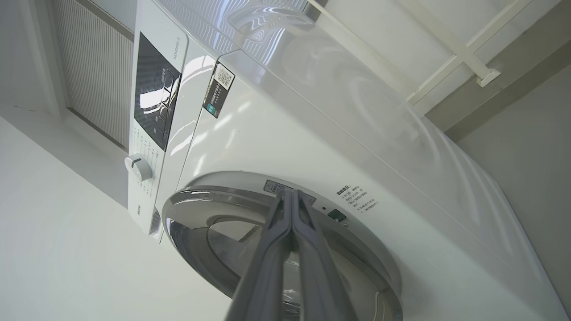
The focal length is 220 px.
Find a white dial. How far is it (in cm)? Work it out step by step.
Pixel: (137, 166)
Endpoints: (129, 156), (147, 179)
Apparent size = sqrt((147 - 129)^2 + (179 - 156)^2) = 29 px
True size: about 5.2 cm
Depth = focal length * true size / apparent size = 220 * 5.2 / 29 = 39.4 cm
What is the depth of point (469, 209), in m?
0.36
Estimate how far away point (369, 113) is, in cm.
37.1
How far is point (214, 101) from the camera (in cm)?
27.6
